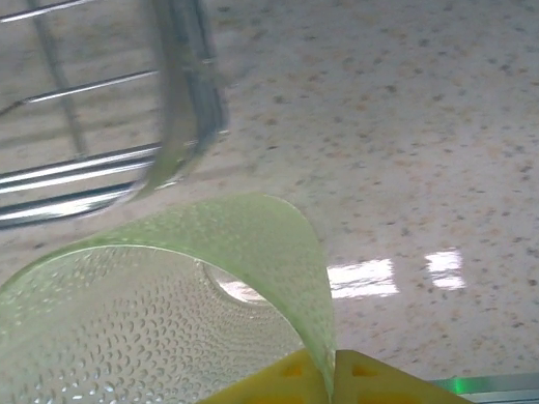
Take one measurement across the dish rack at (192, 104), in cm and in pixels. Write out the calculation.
True size ≈ 9.9 cm
Edges: (18, 99), (223, 99)
Size in pixels = 223 - 18 = 205 px
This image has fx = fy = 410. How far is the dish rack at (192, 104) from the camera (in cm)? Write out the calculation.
Distance = focal length * true size / size in pixels = 410 * 9.9 / 205 = 19.8 cm
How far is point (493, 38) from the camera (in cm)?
17.0
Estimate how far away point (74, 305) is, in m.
0.112
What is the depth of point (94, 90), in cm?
18.7
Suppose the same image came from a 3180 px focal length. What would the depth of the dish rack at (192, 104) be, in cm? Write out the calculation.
Distance = focal length * true size / size in pixels = 3180 * 9.9 / 205 = 153.6 cm
